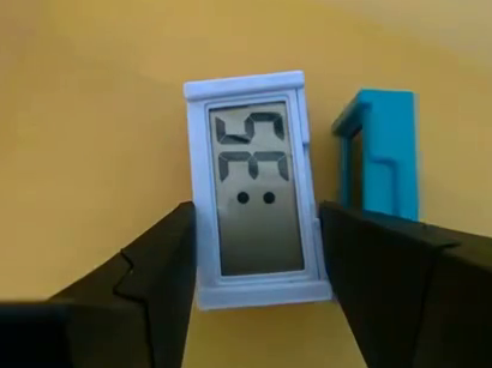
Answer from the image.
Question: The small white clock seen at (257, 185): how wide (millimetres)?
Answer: 33

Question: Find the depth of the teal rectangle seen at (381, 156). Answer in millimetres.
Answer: 101

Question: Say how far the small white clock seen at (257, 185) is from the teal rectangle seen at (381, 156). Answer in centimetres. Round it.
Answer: 3

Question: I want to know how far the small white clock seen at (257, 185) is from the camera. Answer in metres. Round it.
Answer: 0.11

